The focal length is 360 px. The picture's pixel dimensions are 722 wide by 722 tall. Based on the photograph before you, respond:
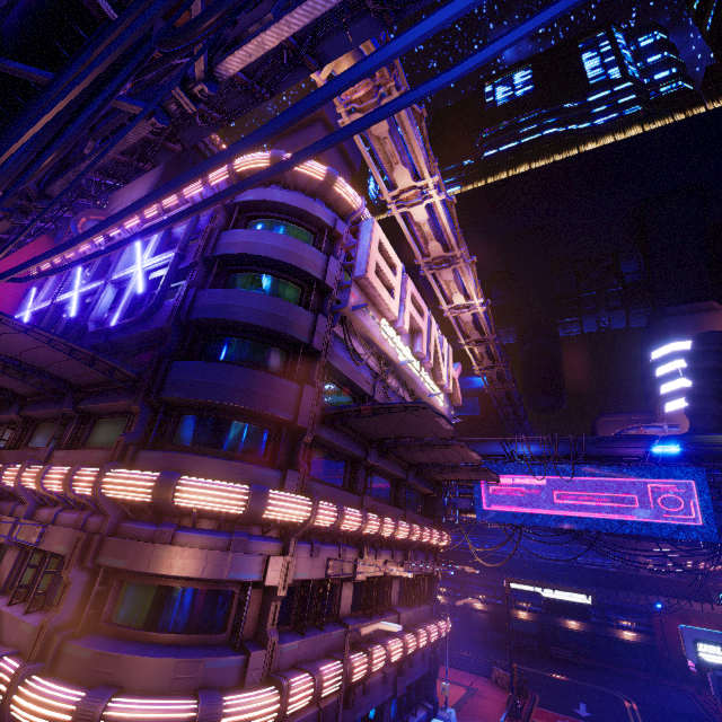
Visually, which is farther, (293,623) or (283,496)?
(293,623)

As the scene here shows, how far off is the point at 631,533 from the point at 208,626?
85.5 ft

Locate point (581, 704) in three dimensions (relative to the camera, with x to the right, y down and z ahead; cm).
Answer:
(1558, 2426, 2550)

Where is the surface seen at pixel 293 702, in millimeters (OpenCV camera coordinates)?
(-1810, 9202, 9734)

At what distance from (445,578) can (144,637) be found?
1821 inches

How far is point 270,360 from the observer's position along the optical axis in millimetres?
13195

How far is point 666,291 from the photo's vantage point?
68.2 meters

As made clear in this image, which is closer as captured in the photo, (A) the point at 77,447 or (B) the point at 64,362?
(B) the point at 64,362

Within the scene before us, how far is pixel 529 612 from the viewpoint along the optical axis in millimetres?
41969

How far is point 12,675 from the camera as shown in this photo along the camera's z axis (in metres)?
8.32

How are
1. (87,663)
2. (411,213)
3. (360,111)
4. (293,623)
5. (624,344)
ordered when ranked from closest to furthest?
(87,663) < (293,623) < (360,111) < (411,213) < (624,344)

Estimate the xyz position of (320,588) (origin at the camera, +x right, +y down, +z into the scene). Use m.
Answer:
(-1.48, 8.40, 13.34)

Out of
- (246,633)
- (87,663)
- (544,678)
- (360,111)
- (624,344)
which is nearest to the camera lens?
(87,663)

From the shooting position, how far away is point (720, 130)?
61.0 m

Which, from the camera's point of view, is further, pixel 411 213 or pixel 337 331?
pixel 411 213

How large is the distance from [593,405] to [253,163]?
269ft

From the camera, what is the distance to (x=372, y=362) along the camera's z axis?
17672 mm

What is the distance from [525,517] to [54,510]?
2738cm

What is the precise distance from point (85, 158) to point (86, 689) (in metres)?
11.3

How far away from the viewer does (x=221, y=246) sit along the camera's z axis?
14.4 m

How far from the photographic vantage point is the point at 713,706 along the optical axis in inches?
1100

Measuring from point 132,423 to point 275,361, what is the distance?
4.92 meters

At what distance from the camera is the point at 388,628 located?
1130 cm
